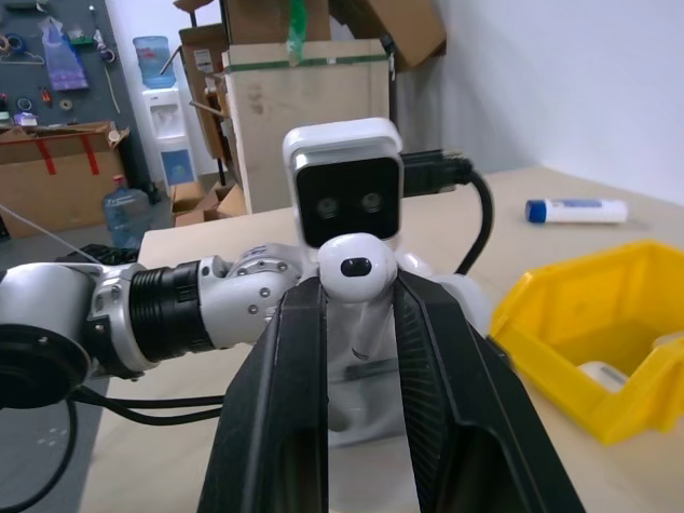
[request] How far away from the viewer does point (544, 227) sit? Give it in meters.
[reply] approx. 0.621m
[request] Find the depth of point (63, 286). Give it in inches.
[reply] approx. 9.2in
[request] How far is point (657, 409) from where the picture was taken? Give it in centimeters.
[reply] approx. 27.2cm
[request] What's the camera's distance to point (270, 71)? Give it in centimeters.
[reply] approx. 107.9cm
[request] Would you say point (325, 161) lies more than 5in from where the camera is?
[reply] yes
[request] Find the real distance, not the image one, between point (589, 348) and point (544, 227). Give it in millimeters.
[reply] approx. 293mm
